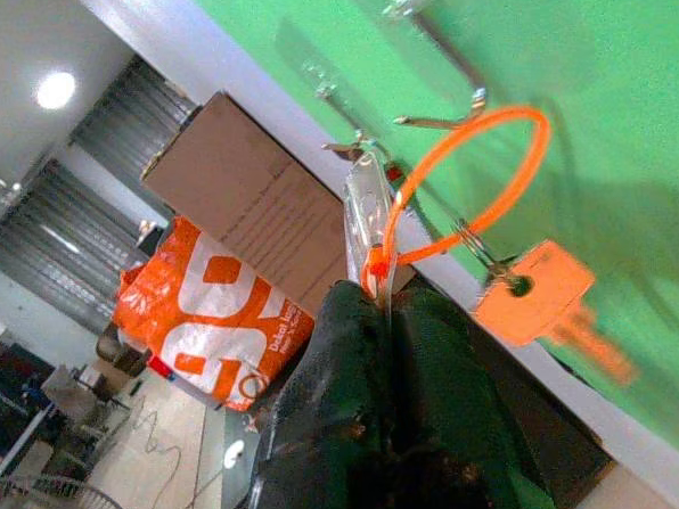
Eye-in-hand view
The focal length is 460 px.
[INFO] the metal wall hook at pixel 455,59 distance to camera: 9 cm
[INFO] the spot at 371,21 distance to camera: 10 cm
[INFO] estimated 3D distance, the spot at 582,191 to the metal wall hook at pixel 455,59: 4 cm
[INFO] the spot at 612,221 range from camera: 10 cm
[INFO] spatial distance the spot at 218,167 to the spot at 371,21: 55 cm
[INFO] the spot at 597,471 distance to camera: 78 cm
